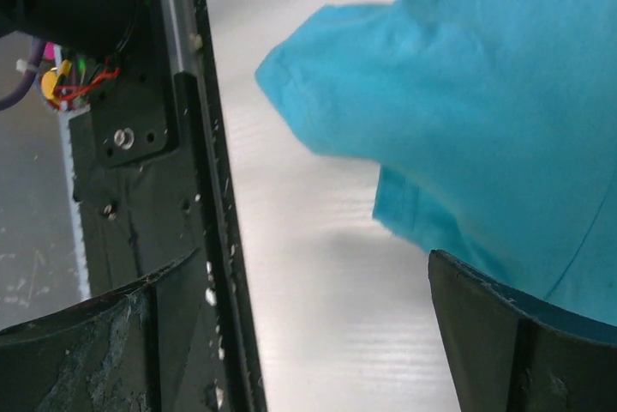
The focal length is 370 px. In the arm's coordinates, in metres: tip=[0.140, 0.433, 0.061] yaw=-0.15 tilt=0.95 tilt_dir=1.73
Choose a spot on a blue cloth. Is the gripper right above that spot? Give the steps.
Blue cloth: pixel (512, 102)
Where the gripper would land: (354, 249)
Error right in the image ≈ 0.074 m
Error up in the image ≈ 0.066 m
Image right, in the arm's axes = (cos(yaw), sin(yaw)) = (cos(-0.15), sin(-0.15)) = (0.989, -0.149)
Image up, in the arm's axes = (-sin(yaw), cos(yaw)) = (0.149, 0.989)
Move = error right * image right + error up * image up = 0.074 * (0.989, -0.149) + 0.066 * (0.149, 0.989) = (0.083, 0.054) m
Target = tip + move = (0.140, 0.433) + (0.083, 0.054) = (0.223, 0.487) m
Length of the move = sqrt(0.083^2 + 0.054^2) = 0.099 m
Lined up (within 0.02 m)? 0.099 >= 0.02, so no
